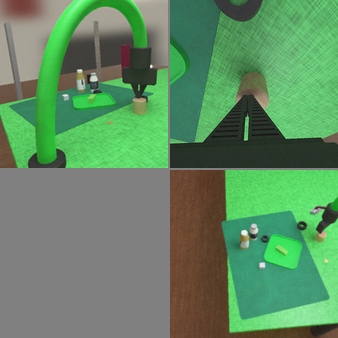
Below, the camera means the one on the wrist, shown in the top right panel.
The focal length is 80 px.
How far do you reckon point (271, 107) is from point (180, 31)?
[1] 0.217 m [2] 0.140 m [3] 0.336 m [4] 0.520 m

[1]

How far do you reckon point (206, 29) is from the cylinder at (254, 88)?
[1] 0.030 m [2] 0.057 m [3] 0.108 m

[3]

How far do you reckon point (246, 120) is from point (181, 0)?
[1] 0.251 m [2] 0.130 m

[1]

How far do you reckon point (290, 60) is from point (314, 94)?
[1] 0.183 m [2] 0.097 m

[2]

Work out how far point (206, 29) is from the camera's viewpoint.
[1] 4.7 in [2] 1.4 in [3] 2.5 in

[1]

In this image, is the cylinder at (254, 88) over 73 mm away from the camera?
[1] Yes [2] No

[1]

